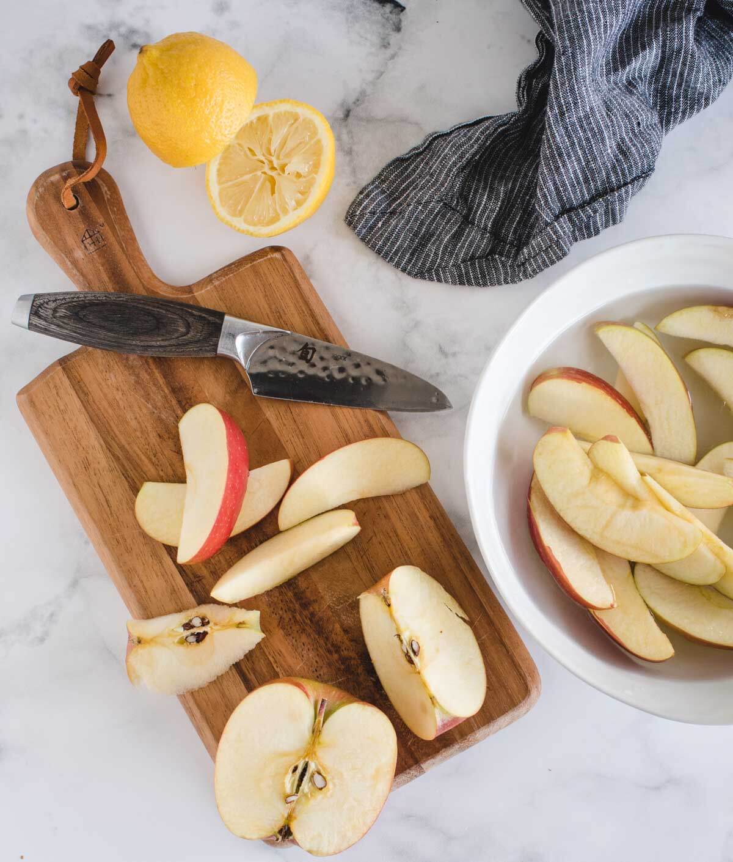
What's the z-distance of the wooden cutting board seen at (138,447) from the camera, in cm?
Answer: Approximately 45.9 cm.
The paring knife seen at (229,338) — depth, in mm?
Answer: Maybe 448 mm.
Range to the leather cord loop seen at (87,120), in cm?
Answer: The leather cord loop seen at (87,120) sits about 46.4 cm away.
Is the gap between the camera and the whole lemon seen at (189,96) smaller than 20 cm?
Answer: No
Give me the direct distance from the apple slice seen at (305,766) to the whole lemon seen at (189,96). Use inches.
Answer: Roughly 11.3 in.
